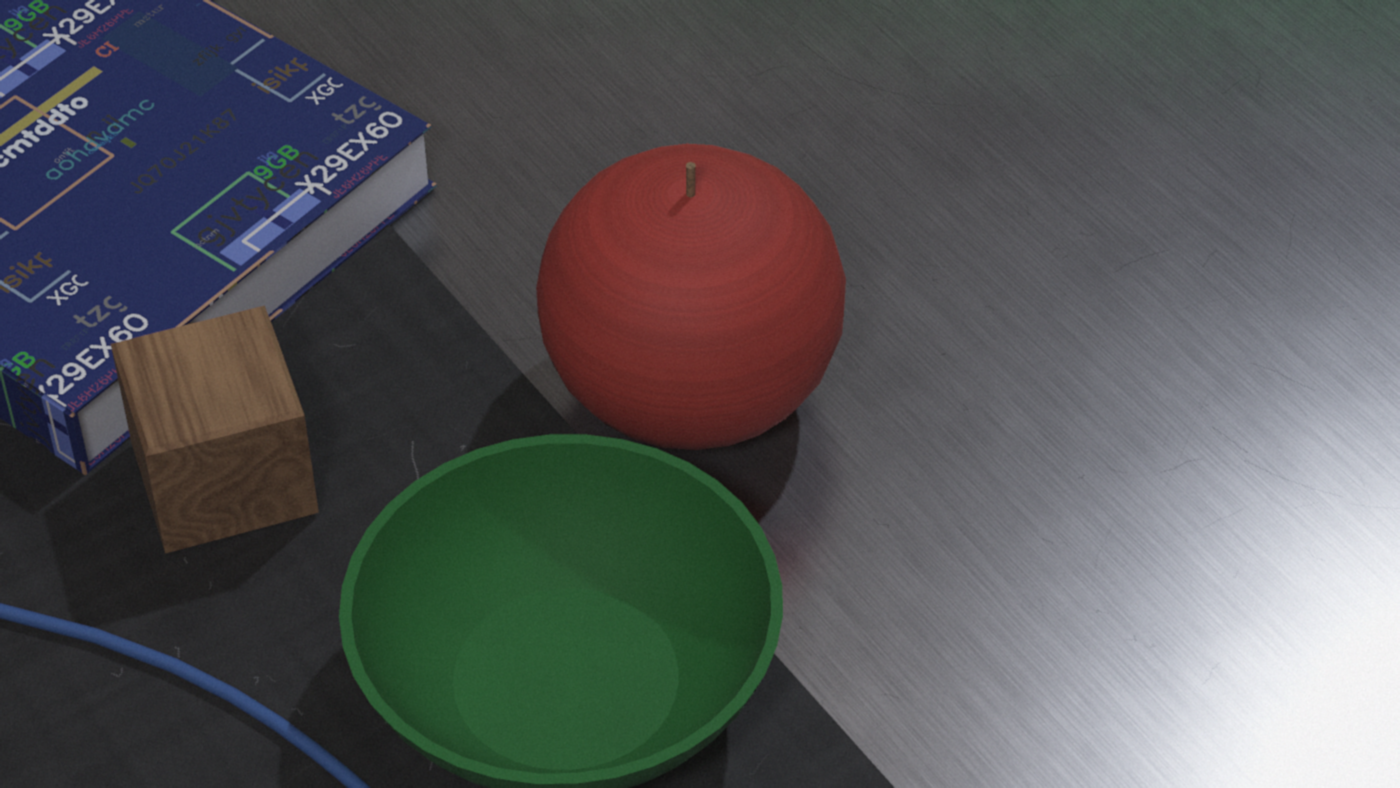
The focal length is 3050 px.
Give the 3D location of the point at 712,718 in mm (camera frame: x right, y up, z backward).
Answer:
(3, -80, -751)

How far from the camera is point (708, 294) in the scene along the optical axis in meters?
0.78

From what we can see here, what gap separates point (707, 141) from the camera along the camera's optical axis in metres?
0.92

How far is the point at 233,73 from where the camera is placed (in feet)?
2.95

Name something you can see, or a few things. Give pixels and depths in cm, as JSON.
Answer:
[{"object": "cube", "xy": [216, 428], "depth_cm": 78.3}]

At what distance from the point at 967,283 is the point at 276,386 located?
8.18 inches

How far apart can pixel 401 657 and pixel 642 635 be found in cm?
6.3

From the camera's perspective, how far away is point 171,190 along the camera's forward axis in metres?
0.87

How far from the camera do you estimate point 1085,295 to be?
87.5 centimetres

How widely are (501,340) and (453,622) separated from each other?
108 mm

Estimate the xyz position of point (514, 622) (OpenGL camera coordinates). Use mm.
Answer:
(-48, -59, -789)

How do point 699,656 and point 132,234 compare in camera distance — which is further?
point 132,234

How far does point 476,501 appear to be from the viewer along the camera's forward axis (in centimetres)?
79.0

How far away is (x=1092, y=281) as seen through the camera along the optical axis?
34.58 inches

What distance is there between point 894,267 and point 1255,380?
10.9 centimetres

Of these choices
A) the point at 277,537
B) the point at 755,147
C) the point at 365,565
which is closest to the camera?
the point at 365,565

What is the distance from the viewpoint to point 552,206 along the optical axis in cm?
89.9

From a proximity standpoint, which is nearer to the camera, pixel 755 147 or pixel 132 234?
pixel 132 234
